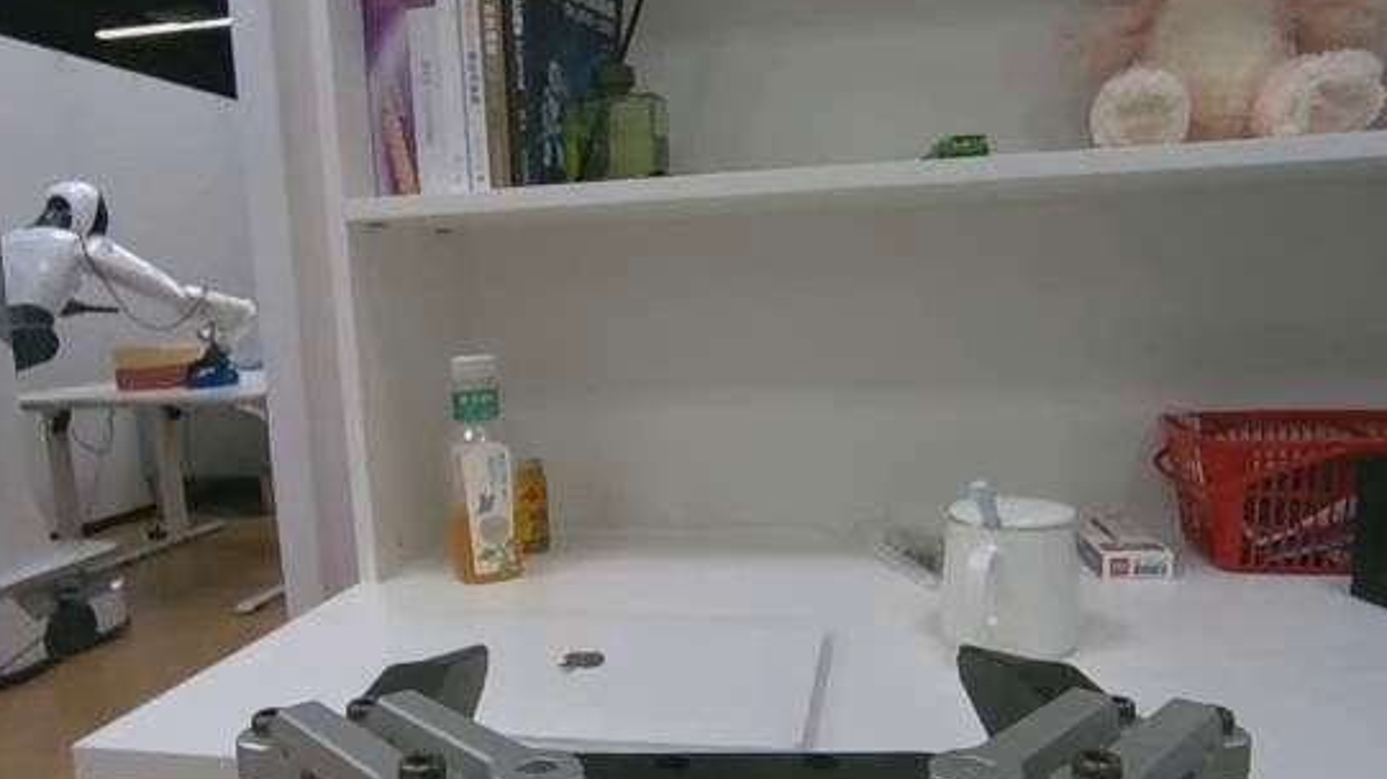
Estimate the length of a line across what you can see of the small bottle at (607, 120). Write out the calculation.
Physical size ≈ 9.3 cm
Edges: (565, 120), (665, 120)
Size in pixels = 665 − 565 = 100 px
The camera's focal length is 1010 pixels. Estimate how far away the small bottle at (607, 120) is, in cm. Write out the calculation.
Depth = focal length × physical size / size in pixels = 1010 × 9.3 / 100 = 93.9 cm
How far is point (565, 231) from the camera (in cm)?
106.5
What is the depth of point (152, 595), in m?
3.61
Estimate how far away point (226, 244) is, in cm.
578.5
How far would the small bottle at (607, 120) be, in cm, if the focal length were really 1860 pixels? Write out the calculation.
Depth = focal length × physical size / size in pixels = 1860 × 9.3 / 100 = 173.0 cm
